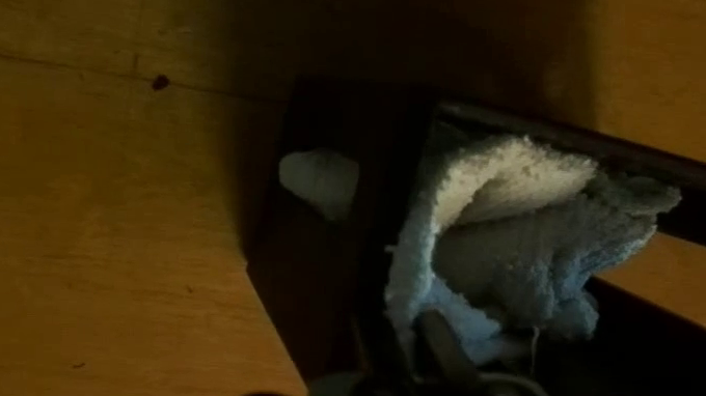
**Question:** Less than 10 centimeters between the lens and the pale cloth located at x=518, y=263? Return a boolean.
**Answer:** false

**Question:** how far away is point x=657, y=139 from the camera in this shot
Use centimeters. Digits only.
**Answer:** 34.1

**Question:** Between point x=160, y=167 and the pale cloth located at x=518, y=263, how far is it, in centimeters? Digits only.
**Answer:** 13.7

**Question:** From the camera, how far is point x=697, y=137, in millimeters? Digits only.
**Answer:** 347

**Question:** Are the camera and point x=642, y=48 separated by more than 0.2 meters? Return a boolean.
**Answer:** true

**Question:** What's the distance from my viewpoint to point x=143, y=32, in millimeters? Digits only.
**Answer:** 277

